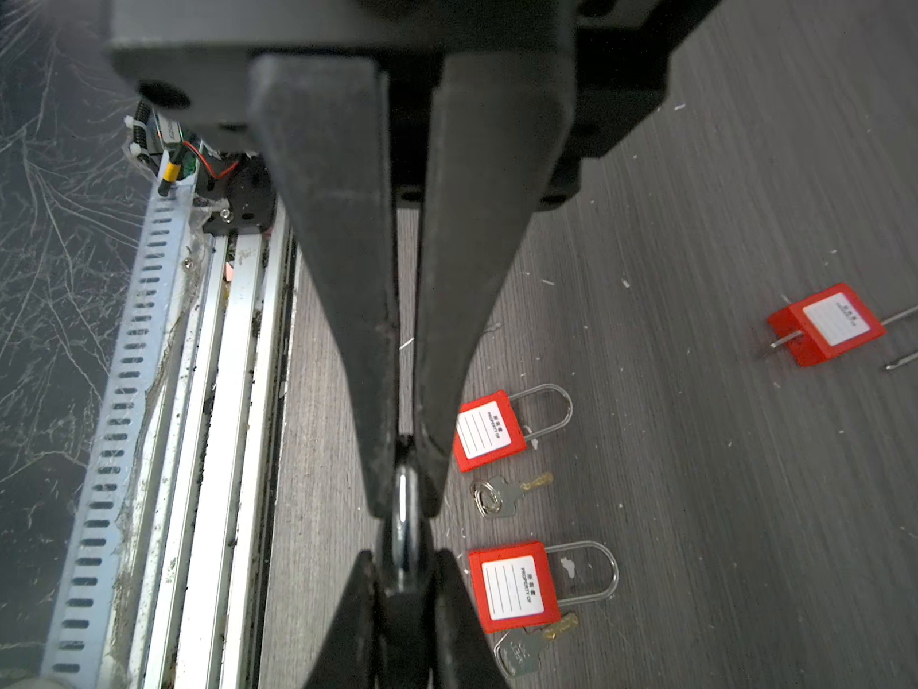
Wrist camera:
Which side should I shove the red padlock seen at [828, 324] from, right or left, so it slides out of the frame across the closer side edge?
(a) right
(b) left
(b)
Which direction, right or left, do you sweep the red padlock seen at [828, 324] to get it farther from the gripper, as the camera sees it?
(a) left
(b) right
(b)
